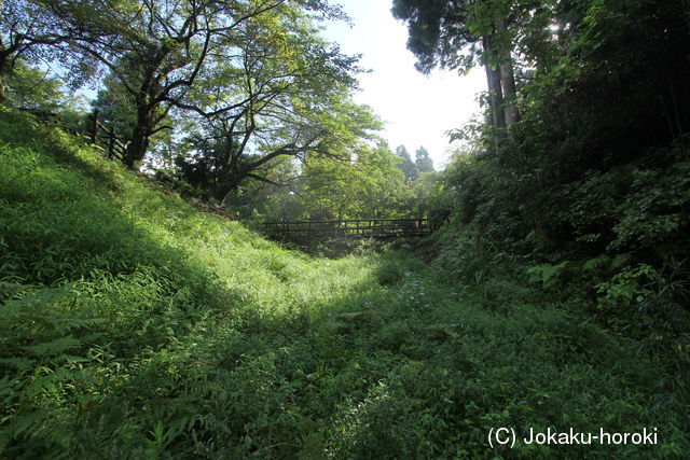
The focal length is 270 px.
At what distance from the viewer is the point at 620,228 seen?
3615mm

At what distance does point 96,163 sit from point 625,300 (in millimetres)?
11325

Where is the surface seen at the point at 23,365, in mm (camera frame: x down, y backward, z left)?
(915, -1853, 2168)

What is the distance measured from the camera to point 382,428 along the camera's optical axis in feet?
5.99

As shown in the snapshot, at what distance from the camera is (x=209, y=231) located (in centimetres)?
832

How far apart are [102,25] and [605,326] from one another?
1249 centimetres

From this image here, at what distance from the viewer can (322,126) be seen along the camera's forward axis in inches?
513

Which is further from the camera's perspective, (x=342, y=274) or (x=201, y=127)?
(x=201, y=127)

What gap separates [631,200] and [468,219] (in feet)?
17.2

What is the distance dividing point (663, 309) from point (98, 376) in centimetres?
494

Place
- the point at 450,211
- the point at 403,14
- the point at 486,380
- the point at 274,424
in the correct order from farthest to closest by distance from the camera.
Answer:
the point at 450,211 → the point at 403,14 → the point at 486,380 → the point at 274,424

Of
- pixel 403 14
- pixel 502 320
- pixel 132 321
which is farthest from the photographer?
pixel 403 14

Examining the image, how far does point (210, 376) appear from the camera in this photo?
2.49 metres

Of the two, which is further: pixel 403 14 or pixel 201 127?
pixel 201 127

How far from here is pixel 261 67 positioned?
1179 centimetres

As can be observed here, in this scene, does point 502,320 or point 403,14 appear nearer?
point 502,320

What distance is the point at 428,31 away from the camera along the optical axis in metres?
10.2

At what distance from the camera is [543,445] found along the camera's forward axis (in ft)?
6.01

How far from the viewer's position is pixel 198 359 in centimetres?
258

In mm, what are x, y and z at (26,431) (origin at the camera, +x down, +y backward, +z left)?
(1187, -1619, 1876)

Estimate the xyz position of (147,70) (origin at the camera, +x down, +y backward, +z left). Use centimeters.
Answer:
(-562, -968, 696)

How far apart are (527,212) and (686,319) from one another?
3180 mm

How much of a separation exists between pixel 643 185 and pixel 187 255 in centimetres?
730
